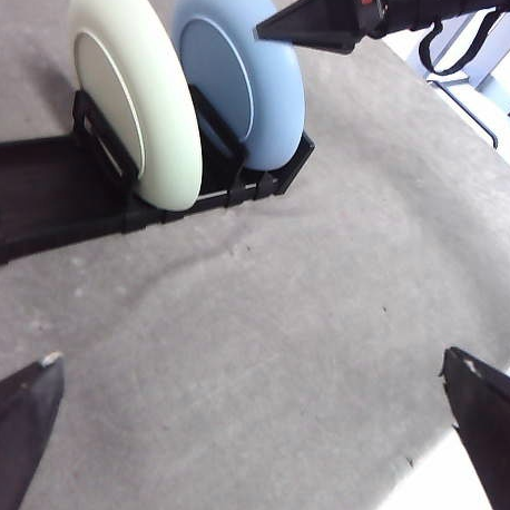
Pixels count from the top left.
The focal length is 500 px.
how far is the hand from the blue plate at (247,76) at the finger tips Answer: I'd put it at 12.5 in.
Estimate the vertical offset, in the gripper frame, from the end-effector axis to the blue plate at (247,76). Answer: It's 2.2 in up.
